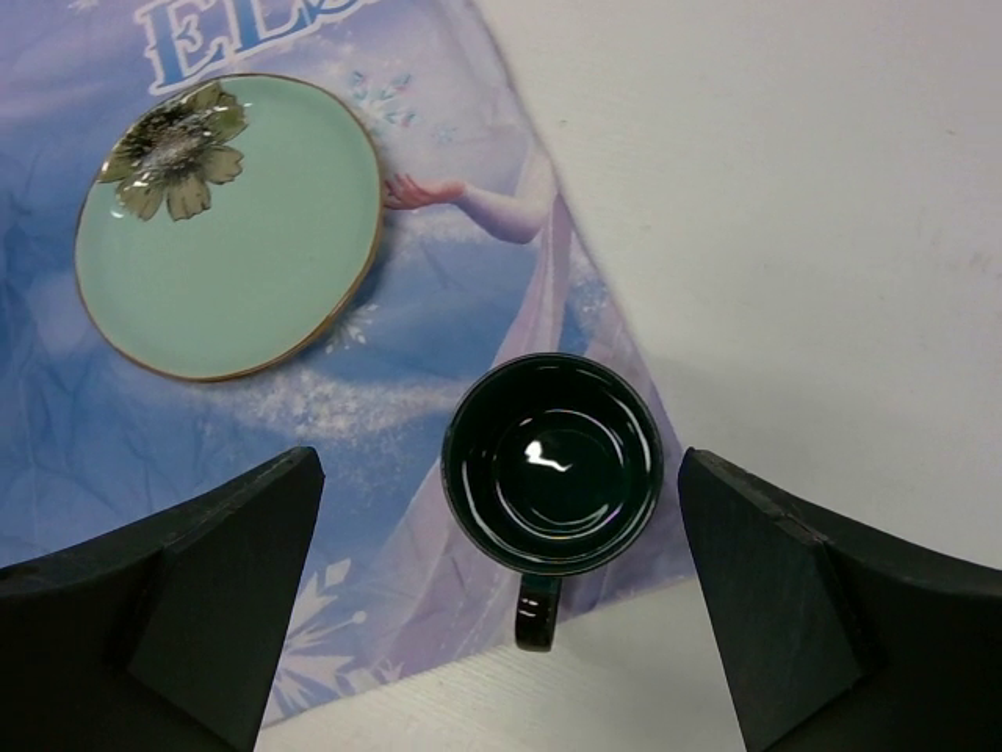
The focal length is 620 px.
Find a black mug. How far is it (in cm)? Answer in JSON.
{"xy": [551, 453], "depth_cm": 31.6}
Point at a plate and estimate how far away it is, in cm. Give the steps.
Position in the image: (230, 215)
Edge pixels: (149, 368), (310, 85)
Span in pixels = √((310 − 149)² + (368 − 85)²) = 326 px
True span ≈ 20.1 cm
Distance = focal length × true span ÷ span in pixels = 620 × 20.1 ÷ 326 = 38.2 cm
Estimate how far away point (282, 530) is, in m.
0.125
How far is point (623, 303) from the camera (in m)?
0.339
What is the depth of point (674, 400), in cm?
32.3
